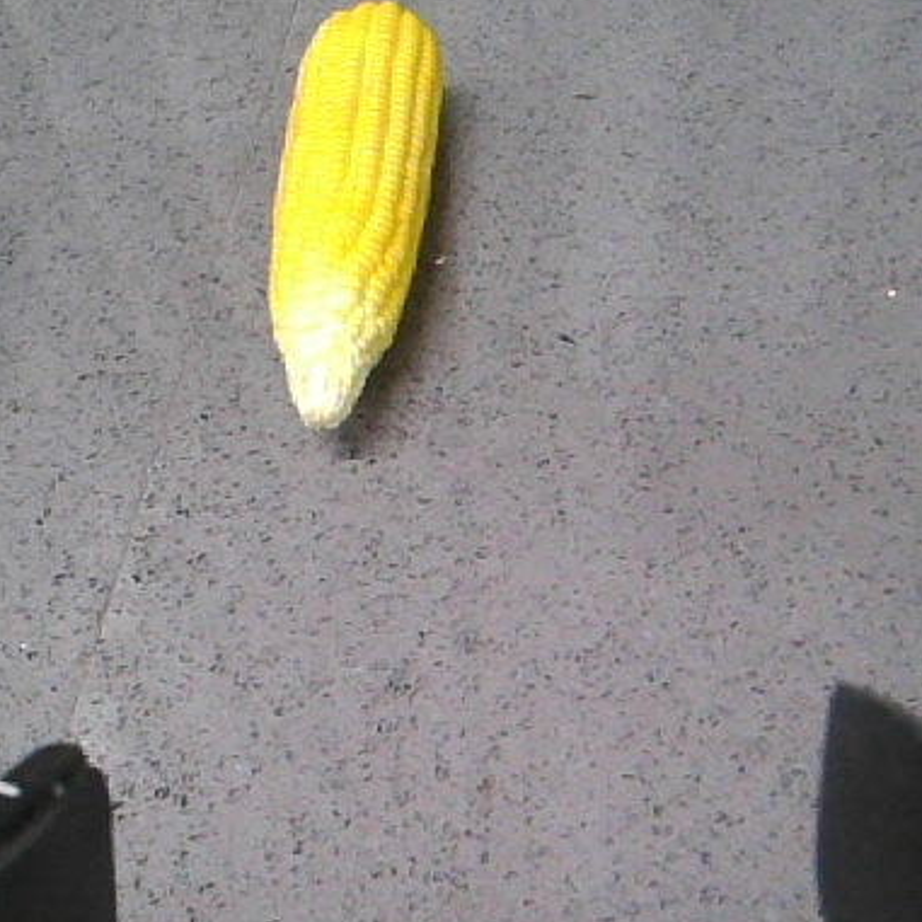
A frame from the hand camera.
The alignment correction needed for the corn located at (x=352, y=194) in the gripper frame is 4 centimeters to the left and 3 centimeters up.
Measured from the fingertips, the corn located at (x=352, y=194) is 28 centimeters away.
